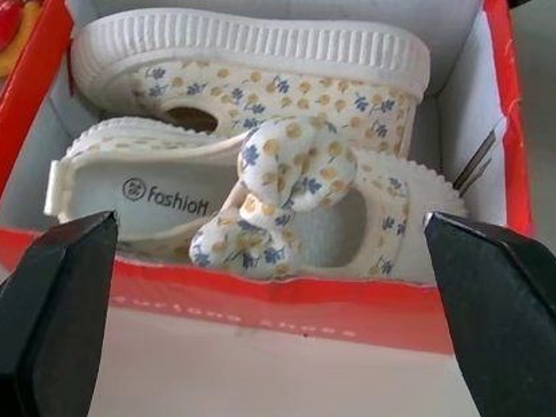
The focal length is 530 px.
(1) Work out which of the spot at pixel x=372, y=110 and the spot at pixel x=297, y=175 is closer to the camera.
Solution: the spot at pixel x=297, y=175
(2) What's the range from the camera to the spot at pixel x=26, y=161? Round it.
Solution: 0.21 metres
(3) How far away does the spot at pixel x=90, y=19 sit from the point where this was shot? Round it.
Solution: 0.25 metres
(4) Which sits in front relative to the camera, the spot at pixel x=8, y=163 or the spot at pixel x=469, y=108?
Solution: the spot at pixel x=8, y=163
